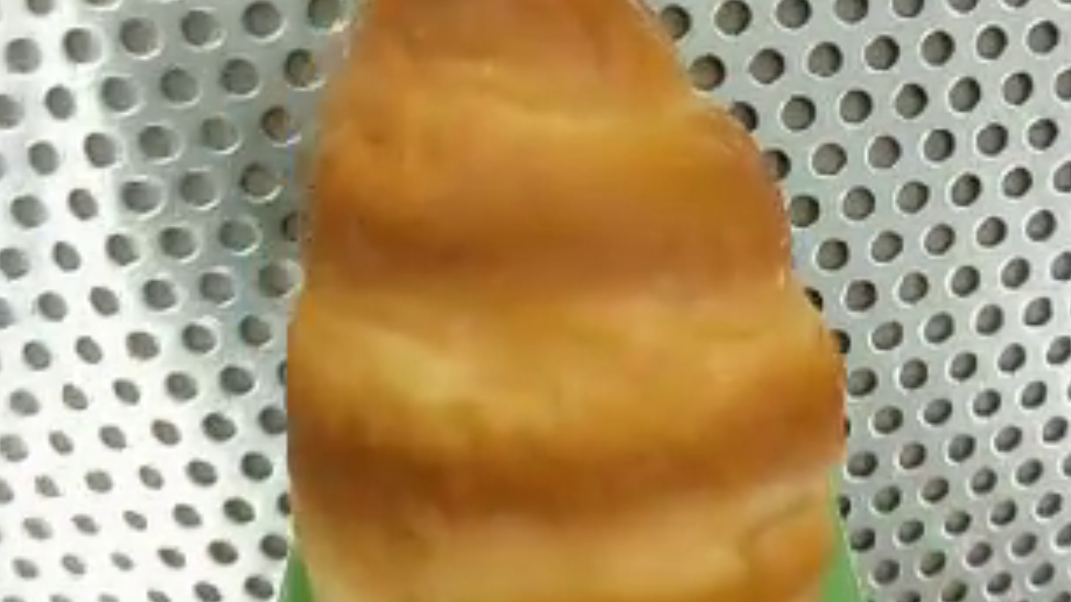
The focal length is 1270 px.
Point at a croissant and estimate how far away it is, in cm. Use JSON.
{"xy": [572, 411], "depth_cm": 10.9}
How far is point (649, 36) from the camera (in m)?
0.119
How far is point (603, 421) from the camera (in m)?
0.108
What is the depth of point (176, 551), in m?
0.182
